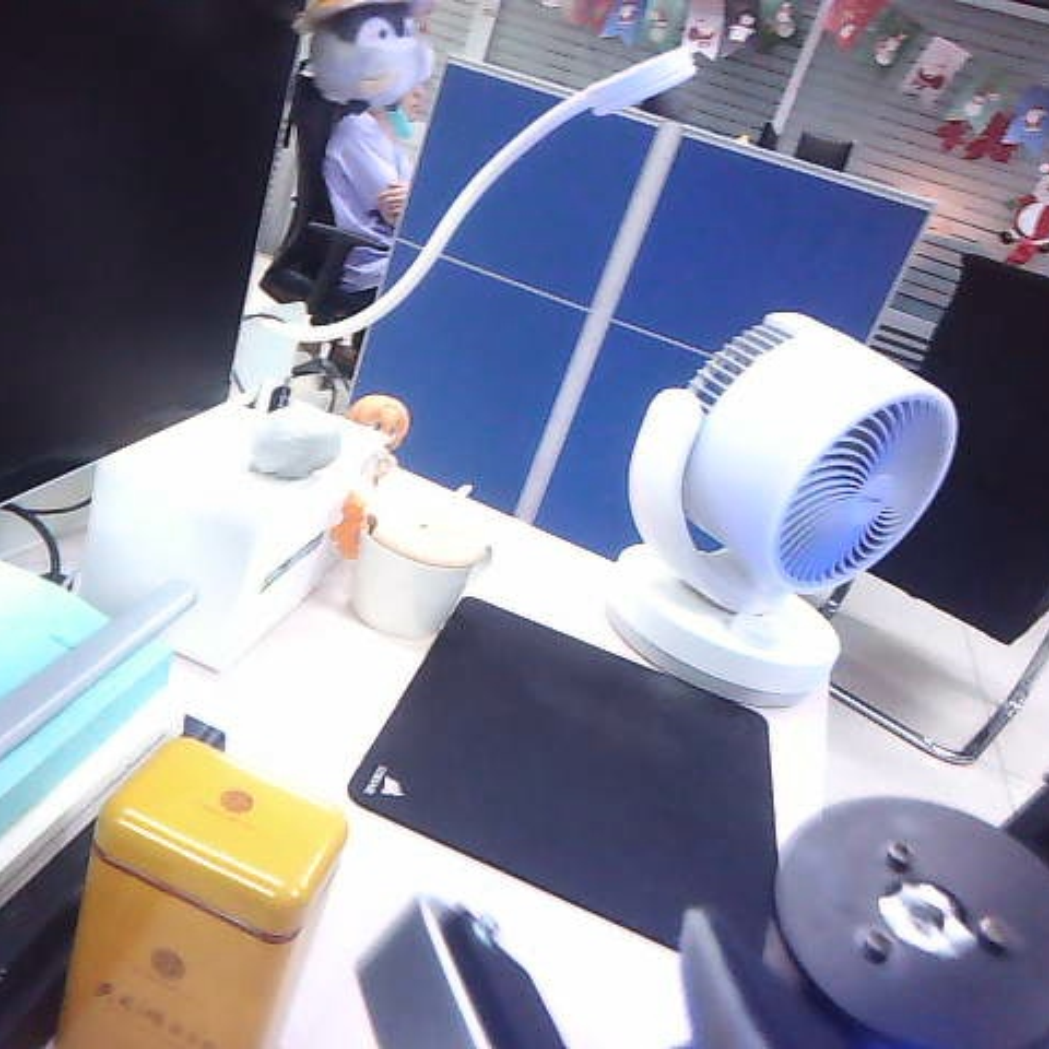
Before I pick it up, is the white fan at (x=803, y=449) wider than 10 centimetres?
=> Yes.
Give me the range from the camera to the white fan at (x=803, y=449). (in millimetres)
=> 743 millimetres.
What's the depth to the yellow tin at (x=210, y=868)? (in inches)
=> 13.8 inches.
